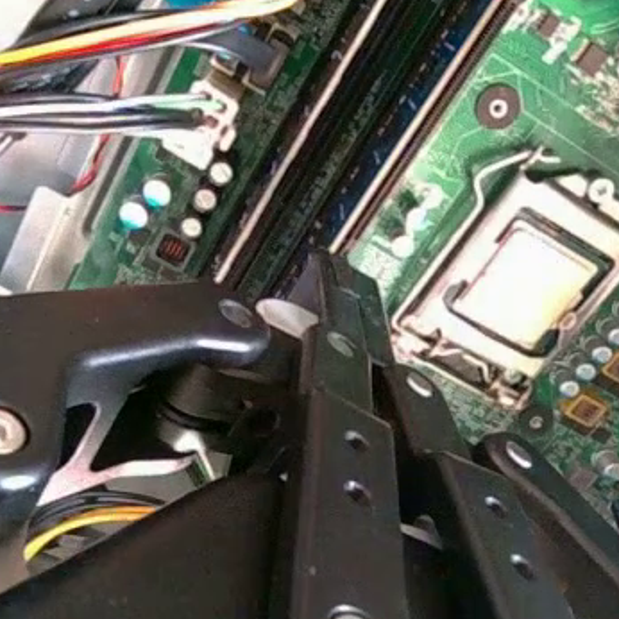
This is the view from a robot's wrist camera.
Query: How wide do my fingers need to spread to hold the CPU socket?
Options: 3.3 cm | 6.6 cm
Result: 6.6 cm
